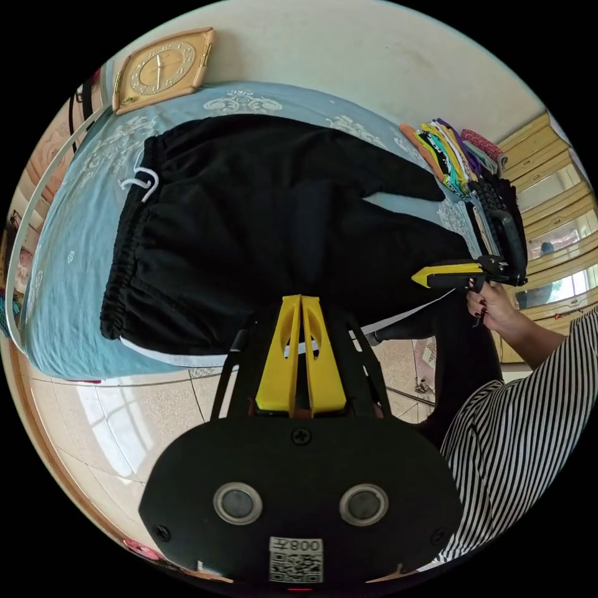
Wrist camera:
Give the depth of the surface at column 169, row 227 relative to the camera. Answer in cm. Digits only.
21

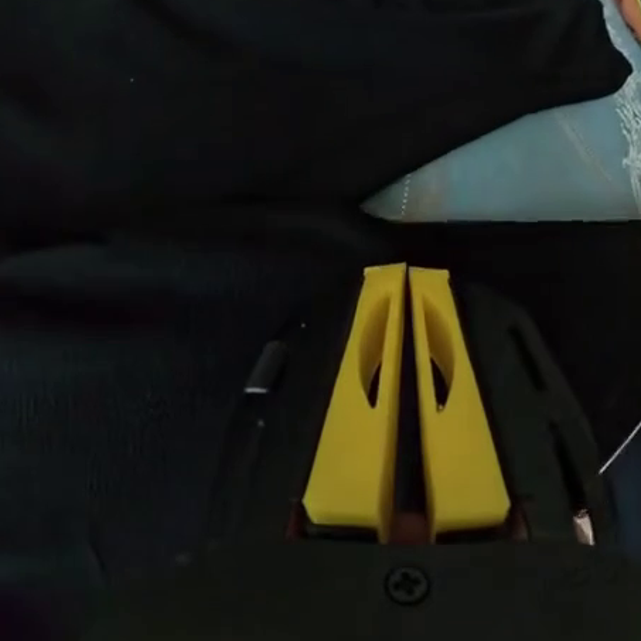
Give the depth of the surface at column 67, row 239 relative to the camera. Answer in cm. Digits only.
20

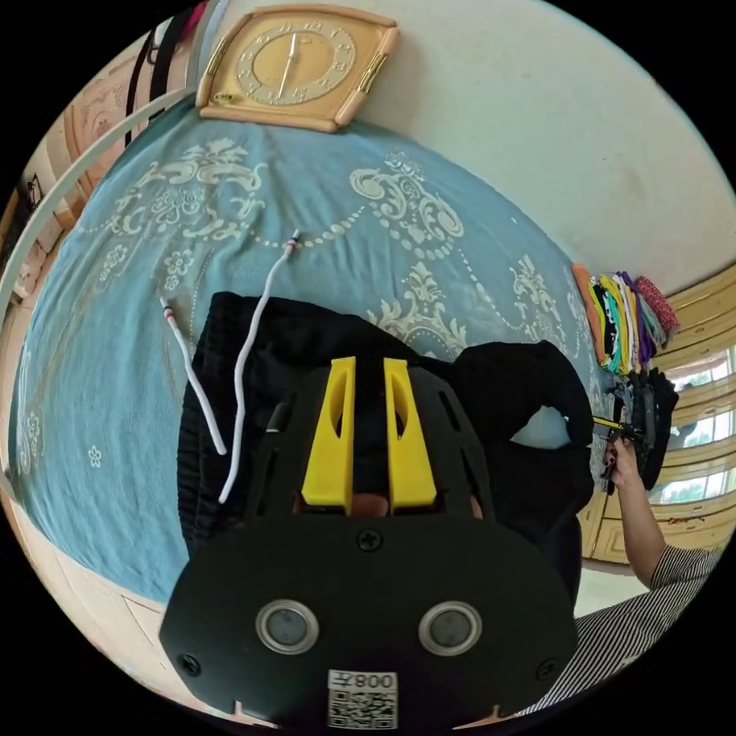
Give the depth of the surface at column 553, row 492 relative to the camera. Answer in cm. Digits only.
38

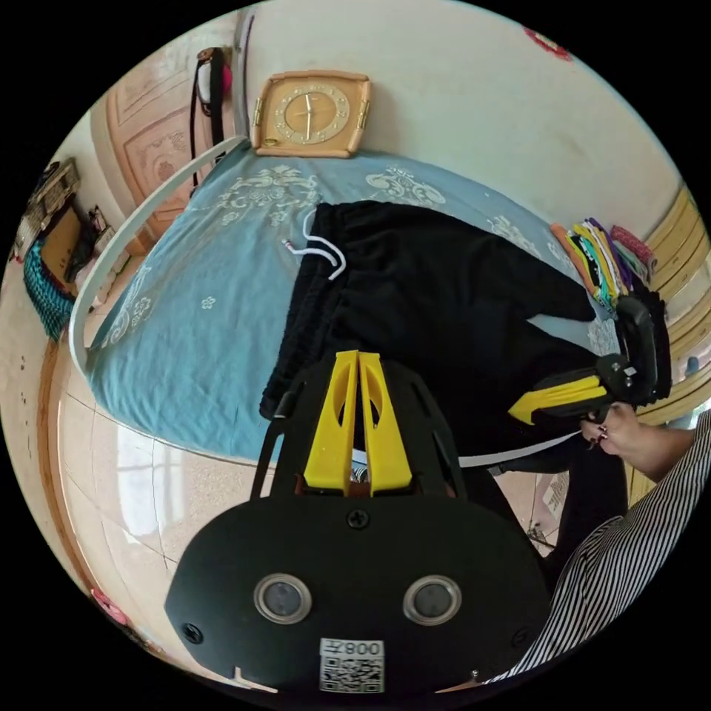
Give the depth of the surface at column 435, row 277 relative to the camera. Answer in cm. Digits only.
38

